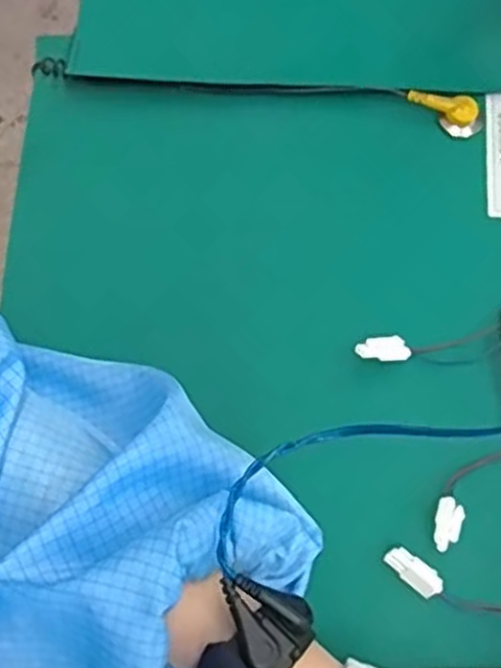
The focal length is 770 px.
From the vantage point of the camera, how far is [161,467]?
1.034 ft

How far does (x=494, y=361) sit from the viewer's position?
0.385 metres

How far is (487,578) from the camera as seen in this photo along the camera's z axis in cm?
34.7

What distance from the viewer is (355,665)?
1.027ft

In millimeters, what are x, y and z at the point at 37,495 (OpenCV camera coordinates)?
(-88, 67, 312)

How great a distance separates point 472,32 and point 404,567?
1.020 feet

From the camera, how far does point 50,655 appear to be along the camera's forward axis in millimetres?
288

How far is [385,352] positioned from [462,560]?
101mm

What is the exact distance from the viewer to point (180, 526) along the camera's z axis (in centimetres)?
29.0

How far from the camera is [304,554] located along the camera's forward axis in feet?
1.126

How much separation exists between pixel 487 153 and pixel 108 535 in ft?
0.961

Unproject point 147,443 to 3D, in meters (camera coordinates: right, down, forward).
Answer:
(-0.043, 0.045, 0.311)

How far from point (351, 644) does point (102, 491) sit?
131 millimetres

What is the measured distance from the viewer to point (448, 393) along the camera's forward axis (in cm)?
38.8

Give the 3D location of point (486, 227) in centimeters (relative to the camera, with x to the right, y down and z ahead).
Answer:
(12.8, -5.7, 42.7)

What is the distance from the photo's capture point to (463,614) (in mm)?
343
